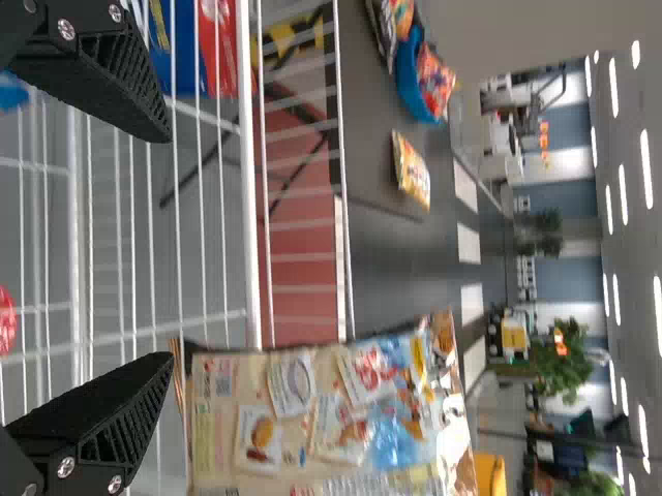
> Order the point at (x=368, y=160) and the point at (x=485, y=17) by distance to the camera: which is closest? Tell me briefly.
The point at (x=368, y=160) is nearer.
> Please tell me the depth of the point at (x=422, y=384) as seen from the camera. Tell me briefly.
Looks like 268 millimetres.
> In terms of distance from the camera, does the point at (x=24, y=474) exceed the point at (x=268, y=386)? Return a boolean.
false
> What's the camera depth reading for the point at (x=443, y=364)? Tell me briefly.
Estimated at 276 millimetres.
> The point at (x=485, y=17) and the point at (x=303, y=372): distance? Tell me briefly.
Approximately 1702 millimetres.
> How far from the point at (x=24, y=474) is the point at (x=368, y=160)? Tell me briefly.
Best guess: 1076 millimetres.
